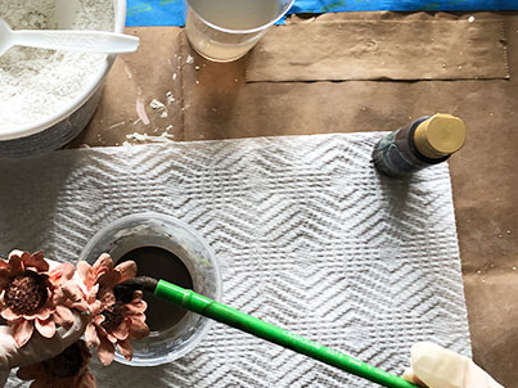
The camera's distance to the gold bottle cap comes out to 19.7 inches.
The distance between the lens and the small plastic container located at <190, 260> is 20.9 inches.
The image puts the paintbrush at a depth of 17.8 inches.
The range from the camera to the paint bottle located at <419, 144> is 20.1 inches.
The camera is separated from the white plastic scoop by 20.1 inches.
